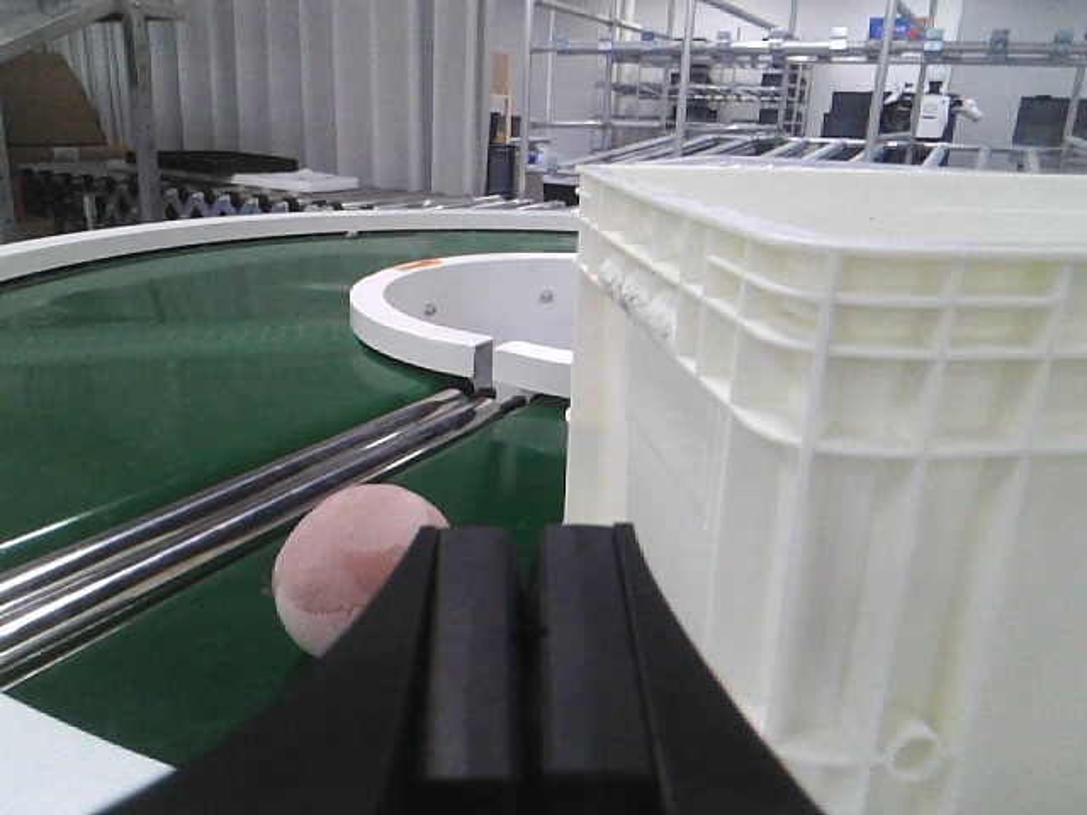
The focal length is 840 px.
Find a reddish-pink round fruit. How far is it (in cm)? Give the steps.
Position in the image: (350, 566)
Edges: (280, 620), (407, 490)
Apparent size = √((407 − 280)² + (620 − 490)²) = 182 px
Real size ≈ 7.7 cm
Distance = focal length × real size ÷ apparent size = 840 × 7.7 ÷ 182 = 35.5 cm
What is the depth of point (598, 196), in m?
0.397
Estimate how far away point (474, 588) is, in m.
0.099
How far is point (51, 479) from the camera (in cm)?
57.3
